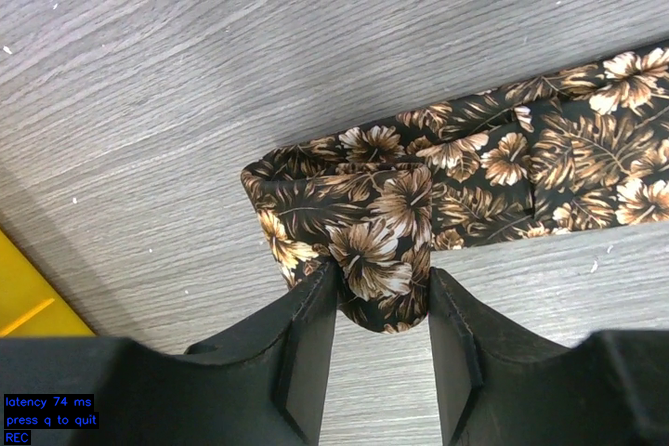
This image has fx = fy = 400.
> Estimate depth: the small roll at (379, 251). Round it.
About 13 cm from the camera.
